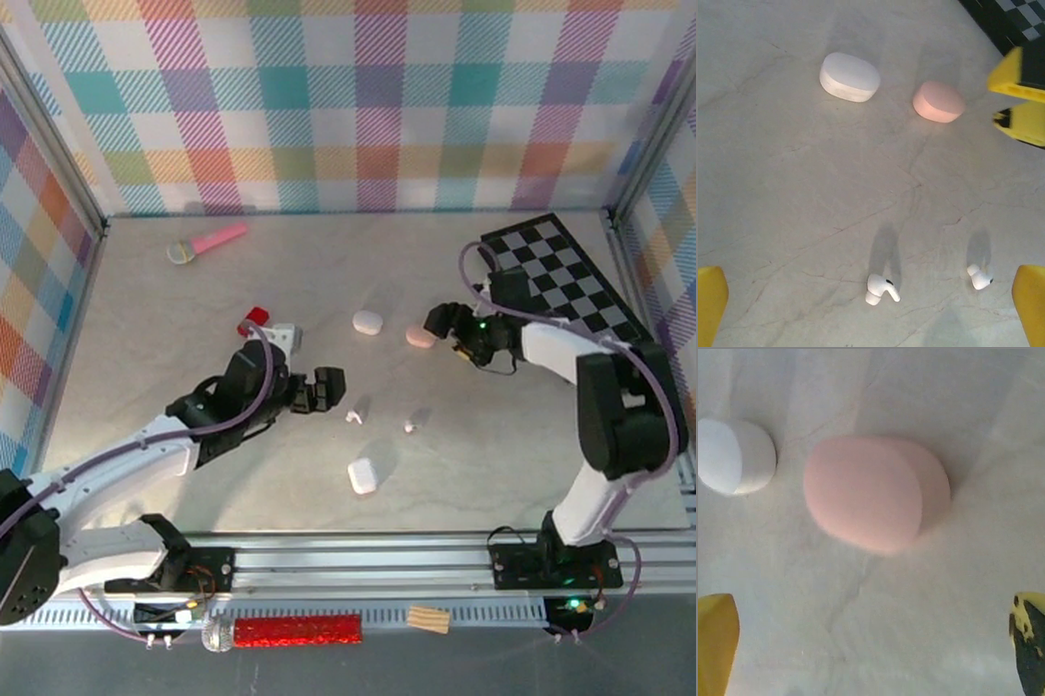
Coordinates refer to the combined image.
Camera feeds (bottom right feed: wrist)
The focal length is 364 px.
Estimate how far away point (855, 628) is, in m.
0.180
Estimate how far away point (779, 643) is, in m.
0.230
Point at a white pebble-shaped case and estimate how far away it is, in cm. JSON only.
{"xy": [733, 456], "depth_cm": 18.8}
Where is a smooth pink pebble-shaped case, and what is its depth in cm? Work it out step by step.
Position in the image: (871, 491)
Endpoints: (877, 436), (877, 552)
Apparent span = 552 - 436 = 116 px
Physical span ≈ 4.2 cm
Depth = focal length · physical span / apparent span = 364 · 4.2 / 116 = 13.2 cm
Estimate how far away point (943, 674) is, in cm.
14.8
